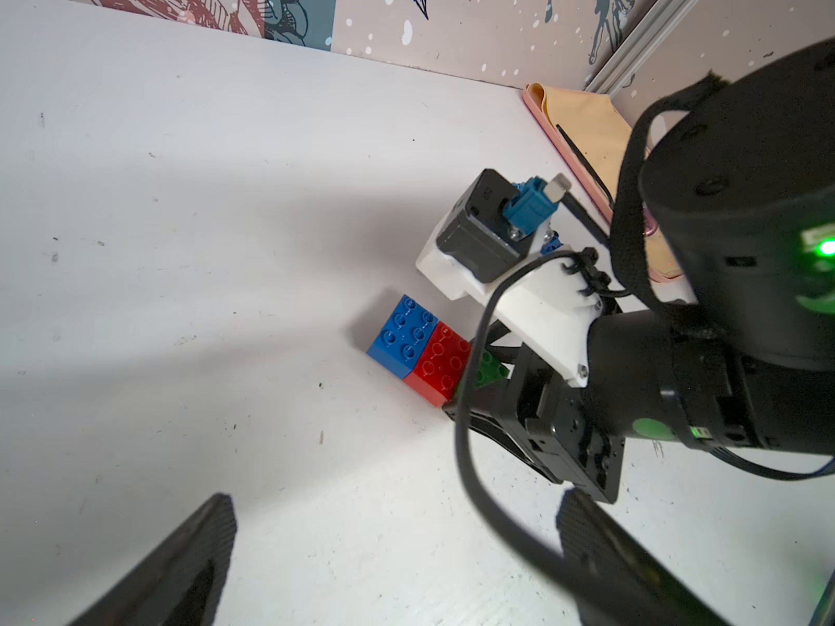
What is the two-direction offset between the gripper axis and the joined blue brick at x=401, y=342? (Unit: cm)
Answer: right: 0.6 centimetres, down: 5.3 centimetres
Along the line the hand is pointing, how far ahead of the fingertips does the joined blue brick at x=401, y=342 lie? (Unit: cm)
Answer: around 16.1 centimetres
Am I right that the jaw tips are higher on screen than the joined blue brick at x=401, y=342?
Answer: no
